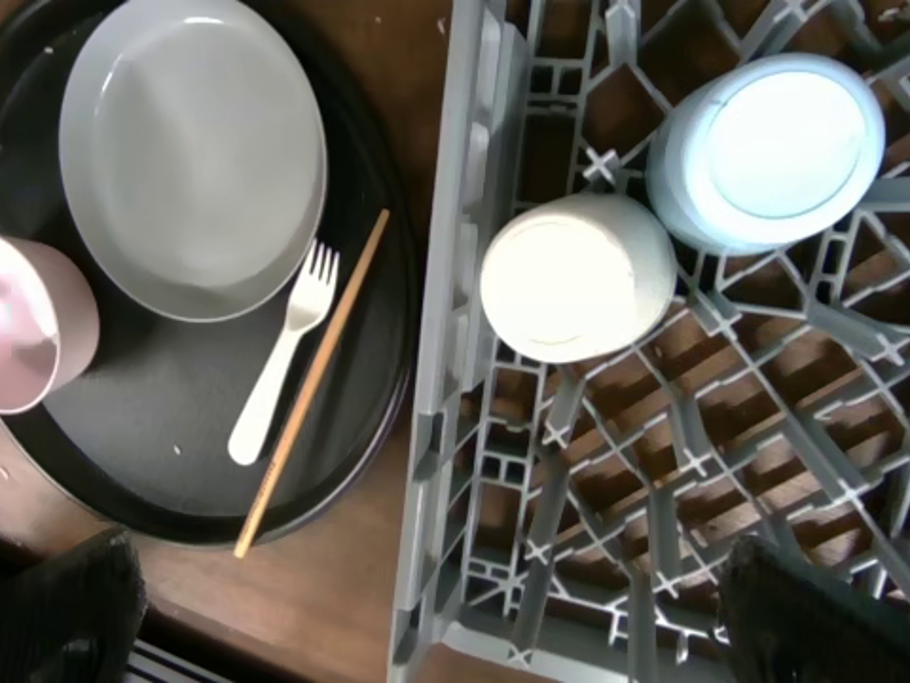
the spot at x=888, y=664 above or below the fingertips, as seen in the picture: Below.
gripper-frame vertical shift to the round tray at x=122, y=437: Down 177 millimetres.
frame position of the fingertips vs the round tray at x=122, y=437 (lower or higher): Lower.
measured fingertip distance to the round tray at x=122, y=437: 415 millimetres.
